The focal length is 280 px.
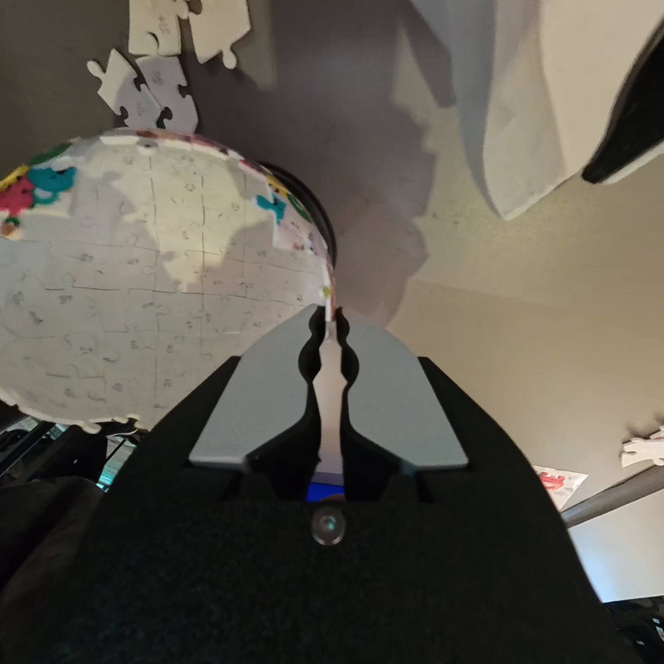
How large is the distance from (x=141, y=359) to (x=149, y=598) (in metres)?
0.140

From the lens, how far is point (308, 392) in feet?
0.264

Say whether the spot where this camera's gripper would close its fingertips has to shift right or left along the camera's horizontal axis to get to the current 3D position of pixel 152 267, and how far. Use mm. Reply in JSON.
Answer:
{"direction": "left", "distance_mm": 104}

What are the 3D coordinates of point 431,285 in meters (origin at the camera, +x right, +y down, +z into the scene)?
(0.059, -0.027, 0.165)

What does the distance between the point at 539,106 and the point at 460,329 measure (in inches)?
5.84

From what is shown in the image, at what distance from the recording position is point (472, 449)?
6.6cm

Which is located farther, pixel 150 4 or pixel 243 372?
pixel 150 4

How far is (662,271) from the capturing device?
12.8cm

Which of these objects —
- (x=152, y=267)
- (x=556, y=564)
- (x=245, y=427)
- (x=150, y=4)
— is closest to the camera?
(x=556, y=564)

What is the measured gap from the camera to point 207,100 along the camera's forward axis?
0.135m

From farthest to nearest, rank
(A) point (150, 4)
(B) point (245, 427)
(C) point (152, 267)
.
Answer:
(C) point (152, 267) → (A) point (150, 4) → (B) point (245, 427)

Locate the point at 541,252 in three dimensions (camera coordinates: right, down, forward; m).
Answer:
(0.103, -0.039, 0.137)

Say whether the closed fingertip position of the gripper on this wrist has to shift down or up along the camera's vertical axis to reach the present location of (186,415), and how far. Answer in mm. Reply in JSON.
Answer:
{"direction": "down", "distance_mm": 32}

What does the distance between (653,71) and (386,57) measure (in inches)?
3.47

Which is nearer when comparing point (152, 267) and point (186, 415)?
point (186, 415)

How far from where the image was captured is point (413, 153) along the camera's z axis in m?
0.126

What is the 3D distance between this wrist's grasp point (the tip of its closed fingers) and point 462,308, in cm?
8.4

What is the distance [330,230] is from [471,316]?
0.100 meters

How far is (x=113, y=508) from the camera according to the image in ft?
0.178

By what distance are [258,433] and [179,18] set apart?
17.2 cm

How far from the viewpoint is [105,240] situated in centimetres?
13.6

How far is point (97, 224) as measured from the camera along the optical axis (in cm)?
12.7

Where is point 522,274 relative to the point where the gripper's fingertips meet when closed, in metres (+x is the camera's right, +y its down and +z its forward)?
(0.100, -0.020, 0.003)

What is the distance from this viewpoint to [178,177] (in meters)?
0.127

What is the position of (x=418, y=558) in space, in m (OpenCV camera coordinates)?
(0.014, 0.037, 0.045)

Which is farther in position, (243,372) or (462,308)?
(462,308)

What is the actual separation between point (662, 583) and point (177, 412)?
55.5cm
